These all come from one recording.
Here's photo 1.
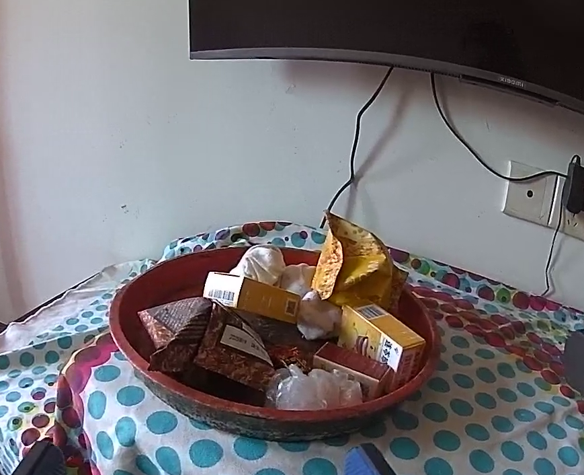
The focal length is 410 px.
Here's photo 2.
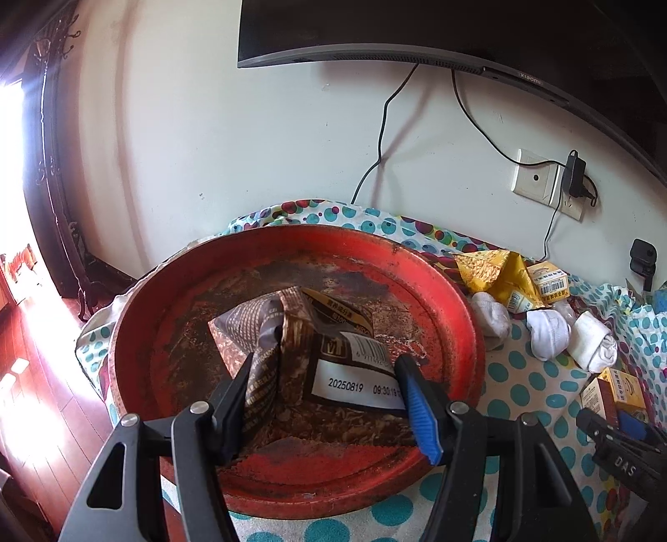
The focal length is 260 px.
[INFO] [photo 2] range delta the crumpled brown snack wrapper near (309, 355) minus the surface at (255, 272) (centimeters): -21.6
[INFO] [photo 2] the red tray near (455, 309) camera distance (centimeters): 22.3
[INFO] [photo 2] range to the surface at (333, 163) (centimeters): 46.3
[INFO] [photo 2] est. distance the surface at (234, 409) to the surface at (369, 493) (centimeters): 8.0
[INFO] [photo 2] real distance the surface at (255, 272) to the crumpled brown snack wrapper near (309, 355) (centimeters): 23.6
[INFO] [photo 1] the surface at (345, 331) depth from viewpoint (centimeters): 39.4
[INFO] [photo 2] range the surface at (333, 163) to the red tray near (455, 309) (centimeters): 37.5
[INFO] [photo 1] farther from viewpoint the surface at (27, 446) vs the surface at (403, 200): surface at (403, 200)
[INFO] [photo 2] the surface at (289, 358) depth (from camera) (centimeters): 9.0
